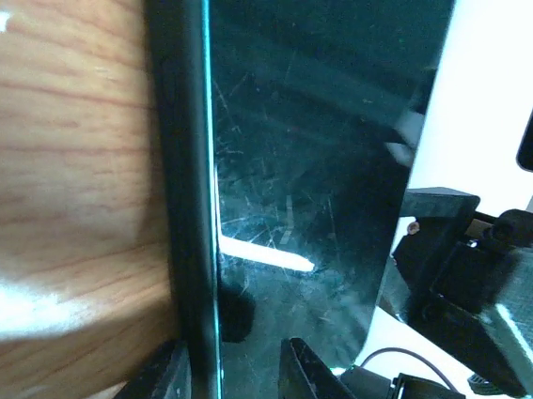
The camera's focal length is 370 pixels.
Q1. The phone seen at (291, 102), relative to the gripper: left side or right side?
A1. Right.

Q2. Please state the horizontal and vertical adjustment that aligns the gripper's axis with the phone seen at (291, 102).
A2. 0.5in right, then 2.5in up.

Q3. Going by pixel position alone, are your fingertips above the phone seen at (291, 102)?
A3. No.

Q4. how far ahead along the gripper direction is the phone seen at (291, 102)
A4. 0.5in.

